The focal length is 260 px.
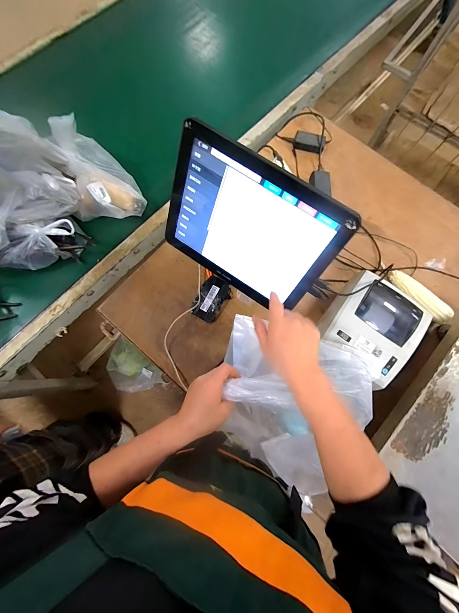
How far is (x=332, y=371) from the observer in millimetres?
501

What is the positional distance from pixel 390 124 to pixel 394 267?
122.9 centimetres

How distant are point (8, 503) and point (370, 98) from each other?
2.414 meters

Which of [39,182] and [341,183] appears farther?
[341,183]

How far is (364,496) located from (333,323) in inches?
13.11

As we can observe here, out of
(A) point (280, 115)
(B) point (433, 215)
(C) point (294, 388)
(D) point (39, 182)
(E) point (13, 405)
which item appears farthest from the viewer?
(E) point (13, 405)

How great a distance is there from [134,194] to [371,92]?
1.778 m

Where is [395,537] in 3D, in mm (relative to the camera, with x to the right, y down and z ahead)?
(185, 257, 291)

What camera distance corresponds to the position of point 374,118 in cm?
176.1

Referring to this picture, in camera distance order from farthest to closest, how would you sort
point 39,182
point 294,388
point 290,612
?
point 39,182
point 294,388
point 290,612

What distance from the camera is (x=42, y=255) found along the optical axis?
69.2 cm

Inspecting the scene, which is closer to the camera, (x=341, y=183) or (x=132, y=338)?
(x=132, y=338)

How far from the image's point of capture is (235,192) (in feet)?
1.664

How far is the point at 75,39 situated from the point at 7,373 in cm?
118.5

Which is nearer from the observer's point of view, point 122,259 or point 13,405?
point 122,259

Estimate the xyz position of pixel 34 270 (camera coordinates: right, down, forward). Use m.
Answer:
(-0.529, -0.099, 0.713)

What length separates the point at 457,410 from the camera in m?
0.566

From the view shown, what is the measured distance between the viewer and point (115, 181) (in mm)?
739

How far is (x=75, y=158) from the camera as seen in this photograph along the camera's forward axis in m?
0.724

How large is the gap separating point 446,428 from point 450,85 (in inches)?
51.45

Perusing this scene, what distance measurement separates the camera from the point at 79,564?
0.215m

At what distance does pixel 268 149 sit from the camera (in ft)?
2.708

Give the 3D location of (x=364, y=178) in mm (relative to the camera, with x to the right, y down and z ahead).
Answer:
(430, -407, 834)
